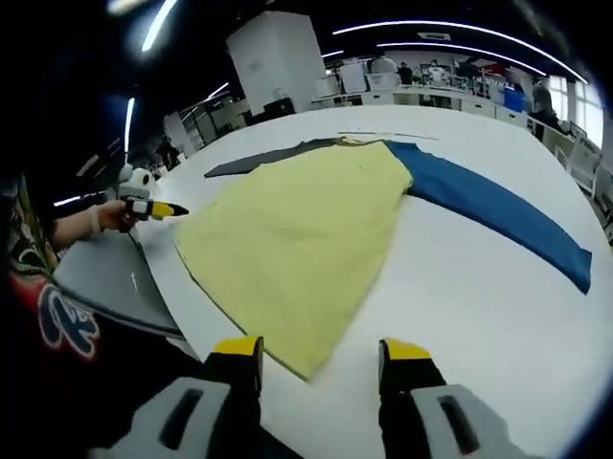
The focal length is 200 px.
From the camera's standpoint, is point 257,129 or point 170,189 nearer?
point 170,189

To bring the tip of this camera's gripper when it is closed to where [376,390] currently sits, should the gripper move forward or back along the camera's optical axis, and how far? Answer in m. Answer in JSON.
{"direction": "back", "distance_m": 0.029}

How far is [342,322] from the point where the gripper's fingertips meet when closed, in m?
0.015

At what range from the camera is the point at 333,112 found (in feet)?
2.850

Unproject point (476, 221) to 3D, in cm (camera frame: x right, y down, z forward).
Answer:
(17.7, -2.6, 17.5)

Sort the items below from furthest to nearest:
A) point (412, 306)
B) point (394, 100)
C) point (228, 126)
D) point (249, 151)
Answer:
point (228, 126)
point (394, 100)
point (249, 151)
point (412, 306)

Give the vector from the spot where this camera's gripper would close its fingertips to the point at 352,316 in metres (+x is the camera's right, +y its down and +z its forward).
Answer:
(0.015, -0.001, 0.014)

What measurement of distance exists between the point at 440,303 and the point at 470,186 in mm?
193

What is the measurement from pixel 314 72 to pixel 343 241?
336.4cm

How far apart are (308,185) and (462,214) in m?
0.222

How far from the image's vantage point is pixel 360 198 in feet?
0.807

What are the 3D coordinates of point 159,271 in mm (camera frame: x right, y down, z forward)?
(-255, 43, 251)

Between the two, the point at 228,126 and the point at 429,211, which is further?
the point at 228,126

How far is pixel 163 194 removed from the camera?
63.9 cm

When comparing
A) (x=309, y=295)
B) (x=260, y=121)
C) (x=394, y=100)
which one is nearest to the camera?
(x=309, y=295)

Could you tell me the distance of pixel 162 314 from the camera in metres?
0.186

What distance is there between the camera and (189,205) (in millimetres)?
415

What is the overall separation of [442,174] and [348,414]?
1.014ft

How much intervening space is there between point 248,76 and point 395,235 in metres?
3.481

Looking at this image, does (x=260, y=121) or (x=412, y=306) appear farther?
(x=260, y=121)

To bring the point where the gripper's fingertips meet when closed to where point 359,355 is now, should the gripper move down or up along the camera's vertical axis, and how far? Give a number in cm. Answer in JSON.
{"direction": "down", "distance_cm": 1.9}

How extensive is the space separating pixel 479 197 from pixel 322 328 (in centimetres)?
24.7

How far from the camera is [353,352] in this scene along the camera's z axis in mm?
122

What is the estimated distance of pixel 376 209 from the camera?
22.0cm

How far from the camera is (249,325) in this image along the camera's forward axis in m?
0.155

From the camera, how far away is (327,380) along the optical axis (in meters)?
0.112

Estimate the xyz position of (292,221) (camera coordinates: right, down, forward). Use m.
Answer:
(-0.031, -0.028, 0.245)
